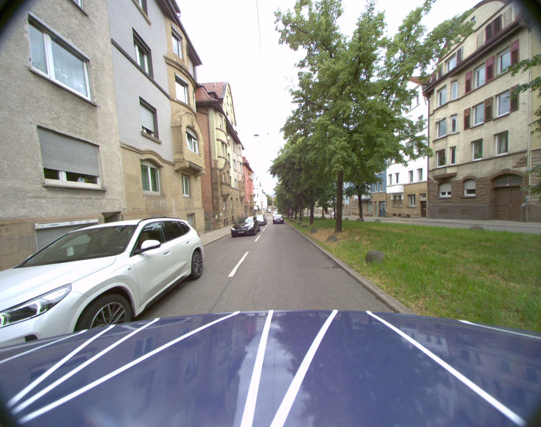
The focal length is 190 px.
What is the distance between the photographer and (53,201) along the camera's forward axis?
18.8 ft

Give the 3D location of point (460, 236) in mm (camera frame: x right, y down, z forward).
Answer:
(5560, 601, 5595)

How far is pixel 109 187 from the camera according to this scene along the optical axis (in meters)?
7.67

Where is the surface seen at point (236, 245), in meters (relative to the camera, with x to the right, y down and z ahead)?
(-1.95, 1.65, 10.55)

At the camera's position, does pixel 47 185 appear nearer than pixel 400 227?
Yes

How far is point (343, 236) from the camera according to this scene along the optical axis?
729cm

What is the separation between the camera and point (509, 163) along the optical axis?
17.3 ft

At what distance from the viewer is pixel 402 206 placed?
26.8 meters

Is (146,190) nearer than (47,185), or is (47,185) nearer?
(47,185)

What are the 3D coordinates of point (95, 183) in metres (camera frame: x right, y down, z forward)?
(-6.70, -1.21, 7.22)

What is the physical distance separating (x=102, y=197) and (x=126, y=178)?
5.23 ft

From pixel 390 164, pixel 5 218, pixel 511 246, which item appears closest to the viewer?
pixel 511 246

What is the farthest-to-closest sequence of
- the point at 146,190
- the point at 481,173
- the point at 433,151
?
the point at 433,151 > the point at 481,173 > the point at 146,190

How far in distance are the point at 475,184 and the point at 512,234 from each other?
53.4 ft

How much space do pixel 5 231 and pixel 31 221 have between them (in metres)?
0.58

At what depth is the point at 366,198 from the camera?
37566 millimetres

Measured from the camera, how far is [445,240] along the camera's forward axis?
5369 millimetres

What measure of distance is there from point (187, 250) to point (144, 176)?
8508 millimetres

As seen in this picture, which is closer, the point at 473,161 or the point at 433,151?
the point at 473,161

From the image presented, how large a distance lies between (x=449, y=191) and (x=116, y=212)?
27472 mm

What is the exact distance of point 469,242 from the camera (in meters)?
4.78

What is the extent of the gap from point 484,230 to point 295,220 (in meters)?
12.4

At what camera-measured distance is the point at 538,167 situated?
4.73 m
